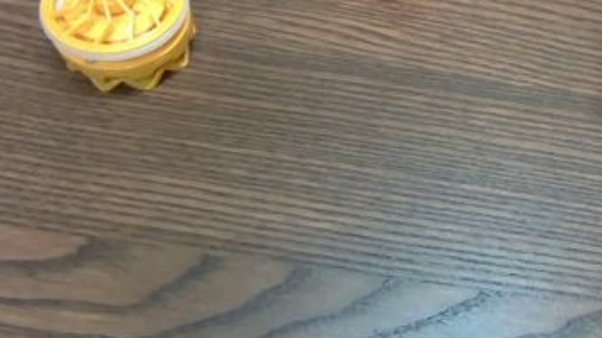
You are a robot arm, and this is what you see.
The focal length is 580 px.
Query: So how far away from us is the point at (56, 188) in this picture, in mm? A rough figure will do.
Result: 213 mm
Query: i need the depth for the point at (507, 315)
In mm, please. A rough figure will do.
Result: 188 mm
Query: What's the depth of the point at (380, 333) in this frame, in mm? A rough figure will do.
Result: 186 mm
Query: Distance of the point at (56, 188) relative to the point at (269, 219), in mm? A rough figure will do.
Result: 74 mm
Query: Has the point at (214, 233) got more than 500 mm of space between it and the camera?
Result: no
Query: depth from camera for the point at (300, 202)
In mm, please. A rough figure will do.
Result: 209 mm
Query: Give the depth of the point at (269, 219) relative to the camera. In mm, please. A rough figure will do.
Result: 206 mm
